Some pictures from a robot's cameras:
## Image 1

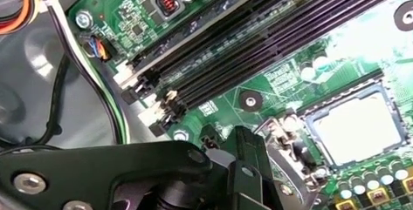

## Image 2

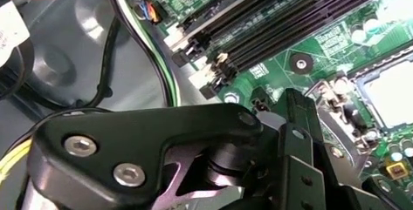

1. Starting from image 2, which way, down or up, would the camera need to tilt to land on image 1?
up
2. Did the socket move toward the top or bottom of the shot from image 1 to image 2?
top
